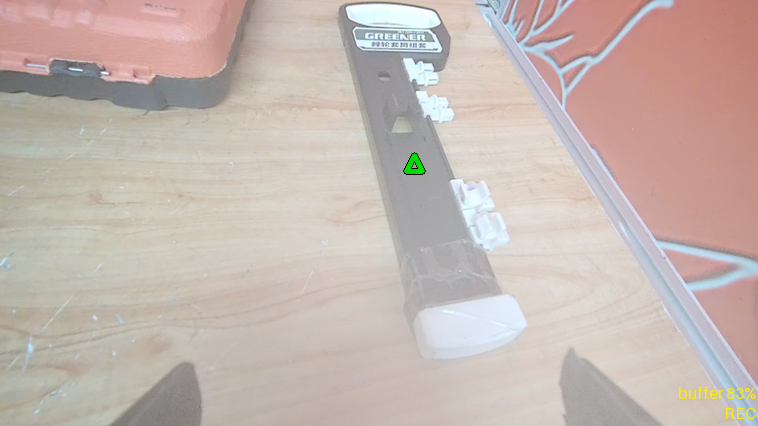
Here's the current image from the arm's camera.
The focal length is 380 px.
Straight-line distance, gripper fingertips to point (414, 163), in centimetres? About 14.6 centimetres.
